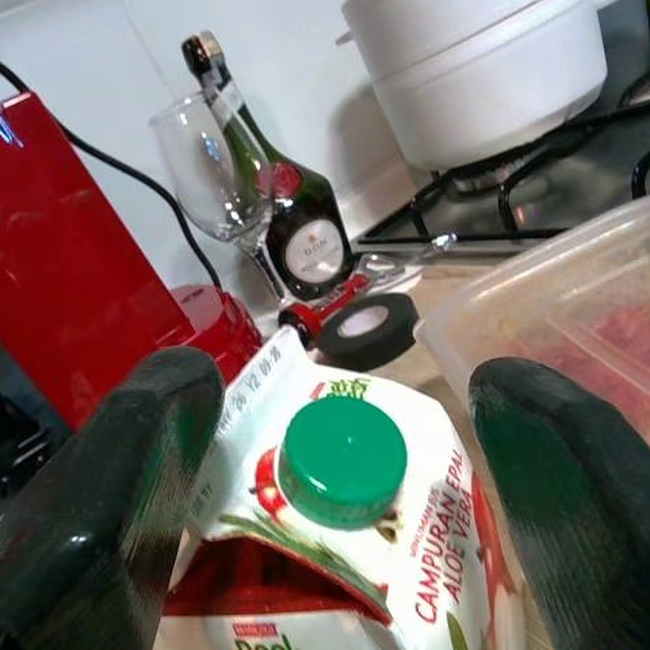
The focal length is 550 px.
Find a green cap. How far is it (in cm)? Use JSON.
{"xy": [343, 459], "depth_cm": 10.9}
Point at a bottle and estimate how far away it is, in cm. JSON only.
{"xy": [306, 240], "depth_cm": 48.0}
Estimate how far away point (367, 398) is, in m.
0.140
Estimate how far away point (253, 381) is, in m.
0.133
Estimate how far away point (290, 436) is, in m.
0.112
